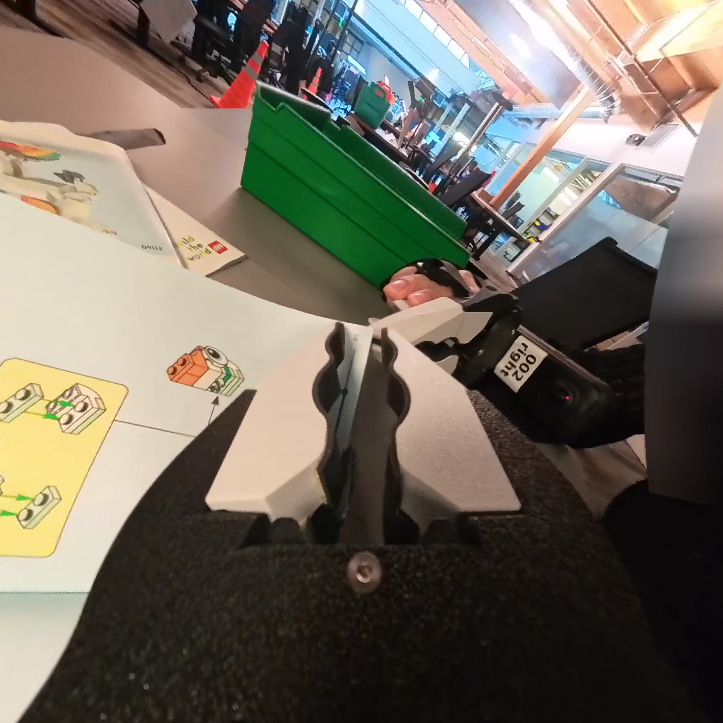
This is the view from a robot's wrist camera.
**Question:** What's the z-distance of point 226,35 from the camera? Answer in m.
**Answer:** 3.125 m

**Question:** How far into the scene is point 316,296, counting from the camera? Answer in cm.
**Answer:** 30.1 cm

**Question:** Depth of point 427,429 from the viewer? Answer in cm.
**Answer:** 8.1 cm

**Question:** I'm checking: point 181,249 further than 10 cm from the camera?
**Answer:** yes

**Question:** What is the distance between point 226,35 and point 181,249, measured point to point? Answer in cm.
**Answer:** 454.2 cm

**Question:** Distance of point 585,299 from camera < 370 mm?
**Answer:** no

